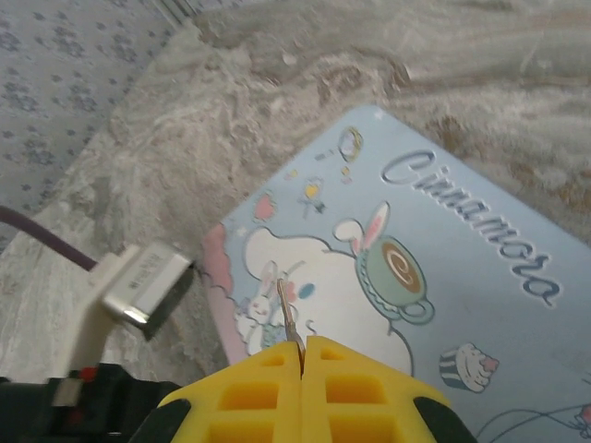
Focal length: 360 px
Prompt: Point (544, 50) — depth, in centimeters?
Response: Roughly 24.0cm.

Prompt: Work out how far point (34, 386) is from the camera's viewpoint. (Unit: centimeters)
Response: Roughly 14.9cm.

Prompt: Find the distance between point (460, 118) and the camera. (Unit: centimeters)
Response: Roughly 24.7cm.

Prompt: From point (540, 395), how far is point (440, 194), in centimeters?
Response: Roughly 7.4cm.

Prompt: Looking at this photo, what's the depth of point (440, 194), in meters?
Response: Roughly 0.143m.

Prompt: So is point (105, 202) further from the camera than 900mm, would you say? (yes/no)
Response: No.

